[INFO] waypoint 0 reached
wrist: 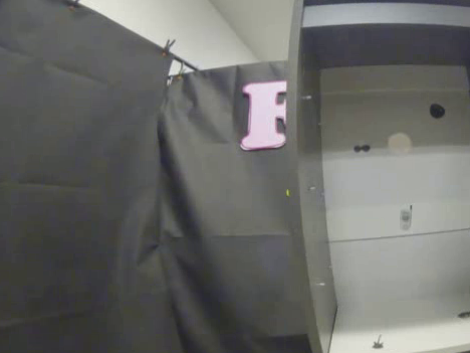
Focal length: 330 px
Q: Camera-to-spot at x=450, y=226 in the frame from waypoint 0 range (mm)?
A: 586 millimeters from the camera.
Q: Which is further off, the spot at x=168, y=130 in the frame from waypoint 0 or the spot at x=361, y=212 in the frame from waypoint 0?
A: The farther one is the spot at x=168, y=130 in the frame from waypoint 0.
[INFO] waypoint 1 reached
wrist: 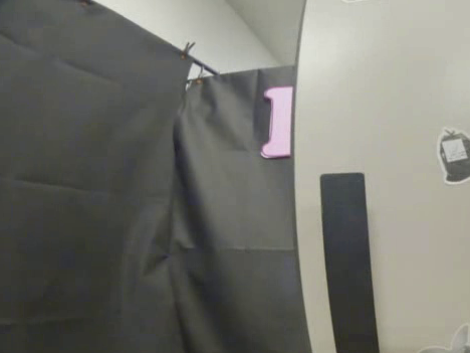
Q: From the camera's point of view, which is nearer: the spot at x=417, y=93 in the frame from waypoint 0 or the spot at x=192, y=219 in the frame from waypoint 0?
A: The nearer one is the spot at x=417, y=93 in the frame from waypoint 0.
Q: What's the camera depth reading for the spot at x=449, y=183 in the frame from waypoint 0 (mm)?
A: Its depth is about 601 millimeters.
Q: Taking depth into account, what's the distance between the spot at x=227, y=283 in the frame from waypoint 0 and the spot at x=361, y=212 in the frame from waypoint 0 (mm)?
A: I'd say 640 millimeters.
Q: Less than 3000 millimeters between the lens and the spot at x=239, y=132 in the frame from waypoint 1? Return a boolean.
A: True
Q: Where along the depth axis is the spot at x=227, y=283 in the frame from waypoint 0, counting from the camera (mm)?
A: Looks like 1108 millimeters.
